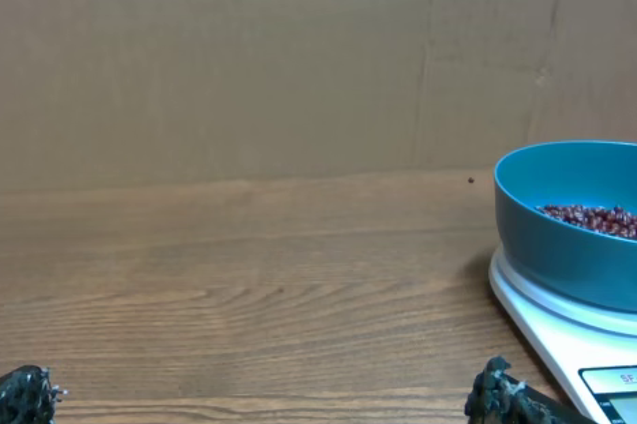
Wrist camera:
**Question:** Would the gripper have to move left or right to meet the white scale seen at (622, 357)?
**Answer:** From what I can see, right.

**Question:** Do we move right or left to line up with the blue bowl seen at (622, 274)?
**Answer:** I'm going with right.

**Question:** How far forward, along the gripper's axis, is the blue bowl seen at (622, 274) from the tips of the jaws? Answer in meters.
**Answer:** Approx. 0.152 m.

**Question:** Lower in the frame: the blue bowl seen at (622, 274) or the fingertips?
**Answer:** In the frame, the fingertips appear lower than the blue bowl seen at (622, 274).

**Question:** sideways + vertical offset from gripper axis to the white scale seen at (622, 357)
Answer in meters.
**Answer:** The gripper should go 0.219 m right and 0.114 m down.

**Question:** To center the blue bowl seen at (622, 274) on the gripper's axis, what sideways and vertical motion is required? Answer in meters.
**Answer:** In the gripper's own frame, pointing the fingers straight at the blue bowl seen at (622, 274) calls for a shift of 0.210 m right and 0.062 m down.

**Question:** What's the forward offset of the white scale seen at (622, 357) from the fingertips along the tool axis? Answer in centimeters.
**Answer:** Still 13.9 cm.

